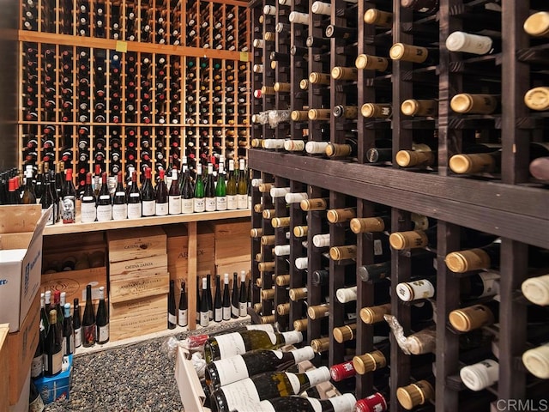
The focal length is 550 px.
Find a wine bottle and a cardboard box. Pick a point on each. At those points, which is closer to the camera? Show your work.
Wine bottle: pixel (252, 365), depth: about 129.1 cm
Cardboard box: pixel (23, 350), depth: about 166.9 cm
Comparison: 129.1 < 166.9
Closer to the camera: wine bottle
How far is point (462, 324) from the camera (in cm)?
101.8
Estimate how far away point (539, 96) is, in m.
0.940
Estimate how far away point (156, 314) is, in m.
2.438
